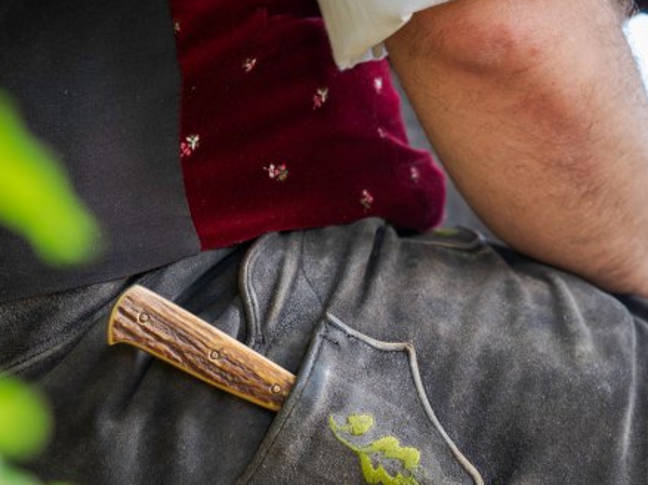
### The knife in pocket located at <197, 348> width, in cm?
2.7 cm

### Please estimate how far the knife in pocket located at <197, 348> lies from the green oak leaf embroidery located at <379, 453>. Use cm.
10.7 cm

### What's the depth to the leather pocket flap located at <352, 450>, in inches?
32.1 in

